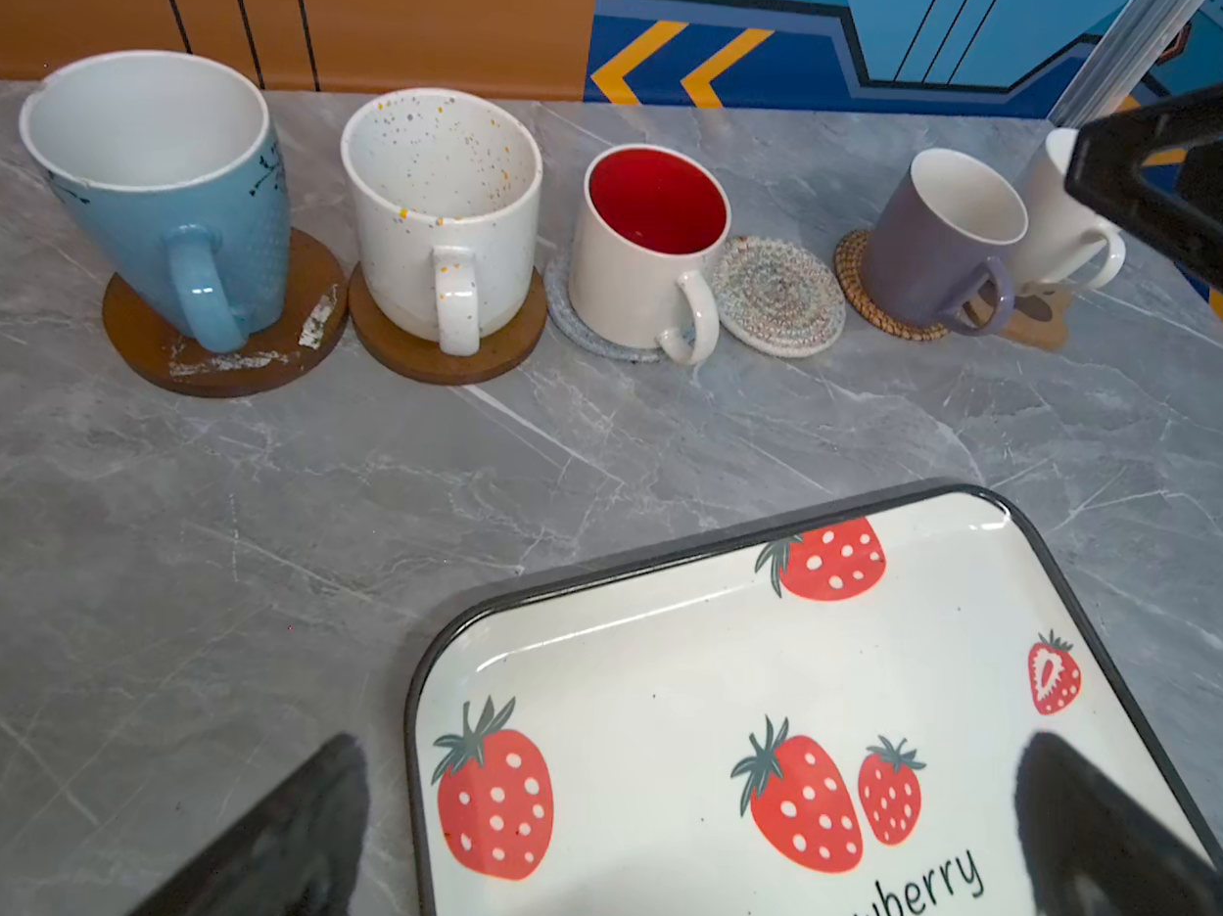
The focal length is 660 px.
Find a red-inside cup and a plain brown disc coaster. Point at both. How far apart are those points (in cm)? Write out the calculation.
Red-inside cup: pixel (655, 196), depth ~ 39.8 cm
Plain brown disc coaster: pixel (407, 354), depth ~ 35.9 cm
Difference in the image plane ~ 16.1 cm
Depth difference = 39.8 - 35.9 = 3.9 cm
Total distance = sqrt(difference in the image plane**2 + depth difference**2) = sqrt(16.1**2 + 3.9**2) = 16.6 cm
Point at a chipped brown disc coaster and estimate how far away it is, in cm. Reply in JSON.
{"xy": [290, 346], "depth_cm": 34.3}
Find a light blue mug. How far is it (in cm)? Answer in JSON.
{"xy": [146, 130], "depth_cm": 29.3}
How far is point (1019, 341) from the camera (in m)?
0.522
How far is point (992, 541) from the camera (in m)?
0.399
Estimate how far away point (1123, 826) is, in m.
0.076
